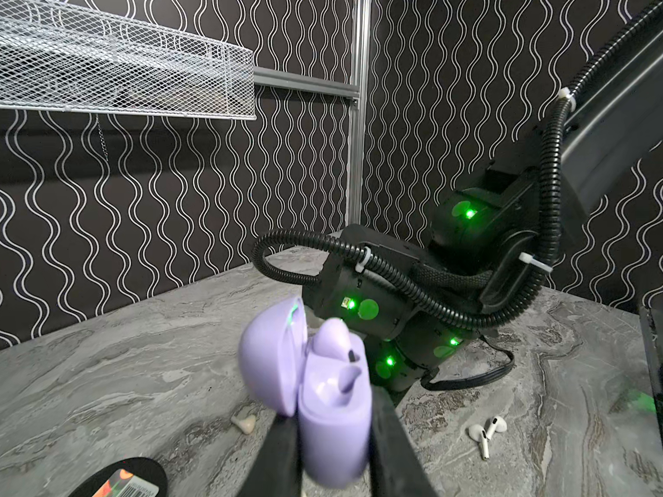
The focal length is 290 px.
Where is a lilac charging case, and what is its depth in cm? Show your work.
Position in the image: (304, 375)
Endpoints: (282, 414), (365, 356)
Size in pixels = √((365 − 282)² + (414 − 356)²) = 101 px
Physical size ≈ 2.7 cm
Distance = focal length × physical size ÷ size in pixels = 290 × 2.7 ÷ 101 = 7.8 cm
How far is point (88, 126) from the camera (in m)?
0.47
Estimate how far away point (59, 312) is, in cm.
48.7
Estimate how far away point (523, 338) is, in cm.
47.9
